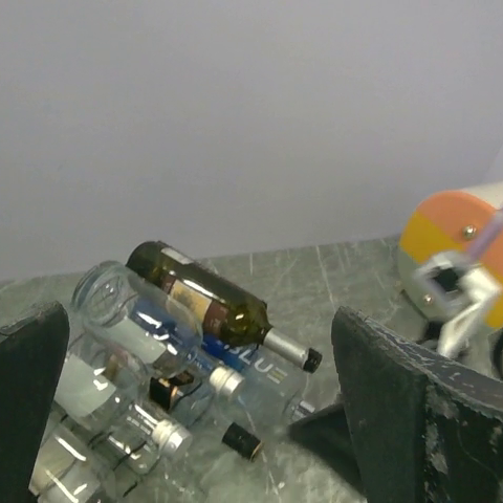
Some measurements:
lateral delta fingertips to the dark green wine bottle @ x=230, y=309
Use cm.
Probably 1.9cm right.
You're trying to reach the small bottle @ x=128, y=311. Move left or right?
The answer is left.
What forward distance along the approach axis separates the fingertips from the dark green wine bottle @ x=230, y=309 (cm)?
22.8cm or so.
